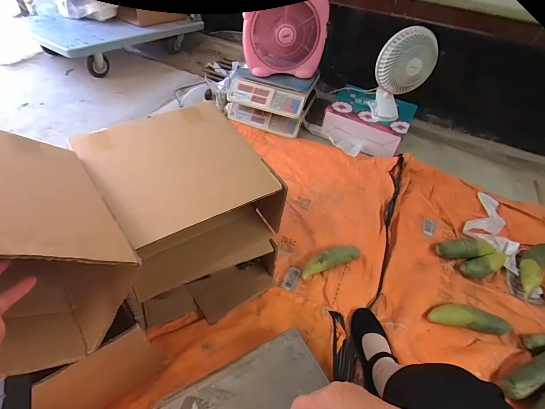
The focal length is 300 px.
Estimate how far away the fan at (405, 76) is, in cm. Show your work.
Edges: (432, 32), (371, 114)
Real span ≈ 37.5 cm
Span in the image = √((432 - 371)² + (114 - 32)²) = 102 px
Depth = focal length · real span / span in the image = 300 · 37.5 / 102 = 110.3 cm
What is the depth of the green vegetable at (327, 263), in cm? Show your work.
Edges: (301, 272), (359, 250)
Real span ≈ 18.0 cm
Span in the image = √((359 - 301)² + (272 - 250)²) = 62 px
Depth = focal length · real span / span in the image = 300 · 18.0 / 62 = 87.1 cm
